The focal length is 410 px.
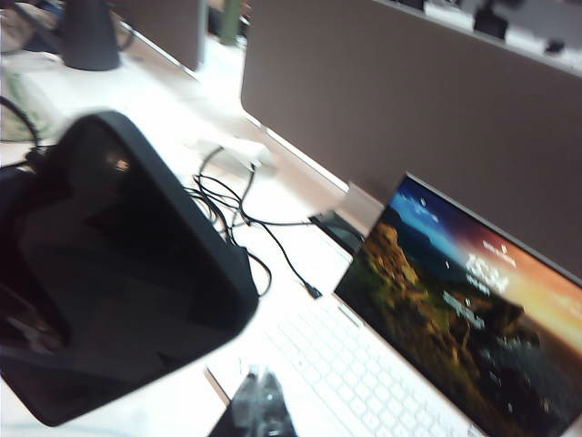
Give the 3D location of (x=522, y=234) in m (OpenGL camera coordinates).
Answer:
(0.324, -0.025, -0.595)

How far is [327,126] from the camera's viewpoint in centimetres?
82.7

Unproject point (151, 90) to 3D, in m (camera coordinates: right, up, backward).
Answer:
(-0.369, 0.322, -1.058)

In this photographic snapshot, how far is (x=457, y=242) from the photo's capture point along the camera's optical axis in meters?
0.495

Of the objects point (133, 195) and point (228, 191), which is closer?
point (133, 195)

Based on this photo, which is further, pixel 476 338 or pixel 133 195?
pixel 476 338

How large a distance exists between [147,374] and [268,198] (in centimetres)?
62.9

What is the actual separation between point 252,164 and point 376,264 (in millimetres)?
347

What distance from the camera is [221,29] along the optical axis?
1.547m

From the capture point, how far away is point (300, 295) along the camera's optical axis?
1.925 feet

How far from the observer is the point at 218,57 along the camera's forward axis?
1.399m

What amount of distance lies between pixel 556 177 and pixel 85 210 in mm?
580

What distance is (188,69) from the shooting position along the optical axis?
1244 millimetres

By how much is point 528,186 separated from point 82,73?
40.84 inches

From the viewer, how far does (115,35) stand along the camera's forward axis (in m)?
1.098

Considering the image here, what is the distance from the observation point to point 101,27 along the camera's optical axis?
3.428 feet

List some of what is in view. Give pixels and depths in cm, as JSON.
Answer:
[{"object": "large black arm housing", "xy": [119, 274], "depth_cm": 13.8}]

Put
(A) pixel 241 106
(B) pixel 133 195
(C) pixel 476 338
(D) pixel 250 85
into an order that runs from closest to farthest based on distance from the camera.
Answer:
(B) pixel 133 195 → (C) pixel 476 338 → (D) pixel 250 85 → (A) pixel 241 106
